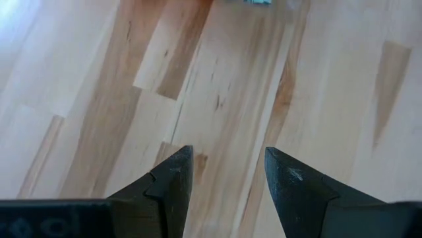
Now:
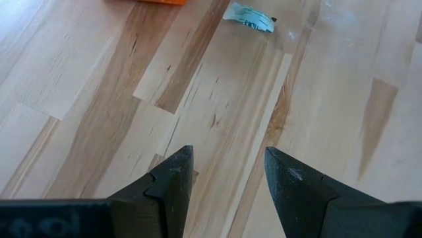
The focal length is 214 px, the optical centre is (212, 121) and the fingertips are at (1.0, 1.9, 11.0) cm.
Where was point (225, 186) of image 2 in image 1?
[235, 167]
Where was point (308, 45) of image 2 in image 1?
[310, 13]
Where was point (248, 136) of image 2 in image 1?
[254, 115]
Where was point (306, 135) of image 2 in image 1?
[315, 108]
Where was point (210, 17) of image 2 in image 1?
out of view
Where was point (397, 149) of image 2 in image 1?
[414, 115]
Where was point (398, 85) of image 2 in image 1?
[411, 46]
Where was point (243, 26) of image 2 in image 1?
[238, 1]
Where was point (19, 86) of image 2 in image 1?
[21, 87]
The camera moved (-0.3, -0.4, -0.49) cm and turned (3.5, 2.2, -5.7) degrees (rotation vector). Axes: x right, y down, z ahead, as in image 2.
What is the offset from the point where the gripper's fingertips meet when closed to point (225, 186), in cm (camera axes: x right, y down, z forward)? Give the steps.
In image 1: (235, 167)
Lens distortion: small
Corrected for the turn = (235, 167) rotated by (-3.5, -2.2, 5.7) degrees = (222, 182)
Shift in y = 182 - 186 = -4 px, too small to triangulate
Depth ≈ 19.3 cm
Right of the camera = (x - centre x) * depth / focal length = (225 - 212) * 19.3 / 214 = 1.2 cm
Down from the camera = (y - centre y) * depth / focal length = (186 - 121) * 19.3 / 214 = 5.9 cm
Offset = (right, down, depth) - fingertips = (1.2, 5.9, 19.3) - (1.0, 1.9, 11.0) = (0.2, 4.0, 8.3) cm
If I closed now, would that point be between the fingertips? no
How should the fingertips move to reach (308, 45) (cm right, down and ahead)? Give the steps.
In image 1: (310, 13)
Lens distortion: small
Corrected for the turn = (310, 13) rotated by (-3.5, -2.2, 5.7) degrees = (307, 40)
Shift in y = 40 - 45 = -5 px, too small to triangulate
Depth ≈ 23.1 cm
Right of the camera ≈ 10.5 cm
Down from the camera ≈ -8.3 cm
Offset = (right, down, depth) - fingertips = (10.5, -8.3, 23.1) - (1.0, 1.9, 11.0) = (9.5, -10.2, 12.1) cm
If I closed now, would that point be between the fingertips? no
